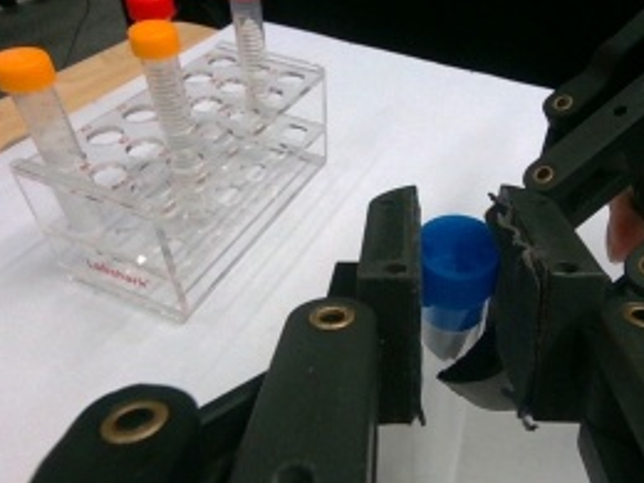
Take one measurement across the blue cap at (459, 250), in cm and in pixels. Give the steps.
True size ≈ 1.6 cm
Edge pixels: (459, 216), (459, 308)
Apparent size = 308 - 216 = 92 px
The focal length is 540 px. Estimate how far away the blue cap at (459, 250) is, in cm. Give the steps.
Depth = focal length × true size / apparent size = 540 × 1.6 / 92 = 9.4 cm
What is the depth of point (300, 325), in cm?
6.8
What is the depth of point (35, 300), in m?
0.27
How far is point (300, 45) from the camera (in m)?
0.52
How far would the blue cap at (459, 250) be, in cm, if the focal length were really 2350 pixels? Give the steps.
Depth = focal length × true size / apparent size = 2350 × 1.6 / 92 = 40.9 cm
